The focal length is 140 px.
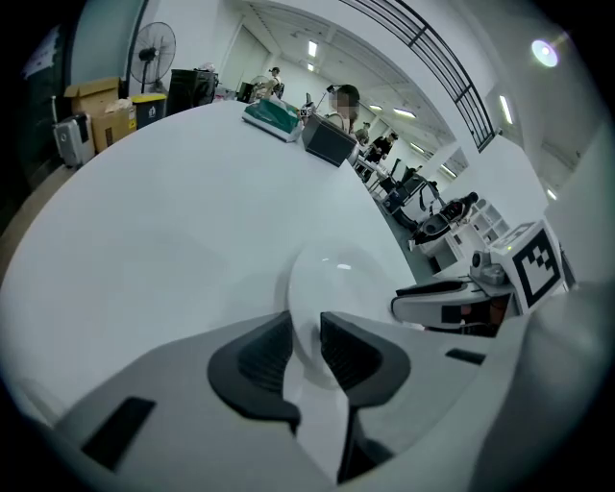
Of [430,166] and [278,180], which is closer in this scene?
[278,180]

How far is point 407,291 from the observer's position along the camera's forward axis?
0.557ft

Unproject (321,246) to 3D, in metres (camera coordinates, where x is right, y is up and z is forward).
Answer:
(0.017, -0.004, 0.166)

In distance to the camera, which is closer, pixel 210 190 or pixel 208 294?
pixel 208 294

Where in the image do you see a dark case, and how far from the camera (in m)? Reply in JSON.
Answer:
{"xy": [327, 142], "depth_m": 0.362}

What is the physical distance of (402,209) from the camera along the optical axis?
2.804 metres

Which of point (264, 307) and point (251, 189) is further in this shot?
point (251, 189)

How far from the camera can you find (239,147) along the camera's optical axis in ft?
0.764

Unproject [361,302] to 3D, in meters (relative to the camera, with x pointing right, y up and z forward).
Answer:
(0.063, -0.067, 0.153)

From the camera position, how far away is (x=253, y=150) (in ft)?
0.813

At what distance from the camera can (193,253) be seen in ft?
0.340

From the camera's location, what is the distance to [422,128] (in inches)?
134.77

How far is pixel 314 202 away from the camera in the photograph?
23.5 centimetres

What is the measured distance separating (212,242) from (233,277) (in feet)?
0.126

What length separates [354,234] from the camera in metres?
0.236

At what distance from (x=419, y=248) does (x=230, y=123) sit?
12.344 feet

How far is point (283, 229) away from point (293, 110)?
0.403m

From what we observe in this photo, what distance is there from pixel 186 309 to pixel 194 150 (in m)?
0.236
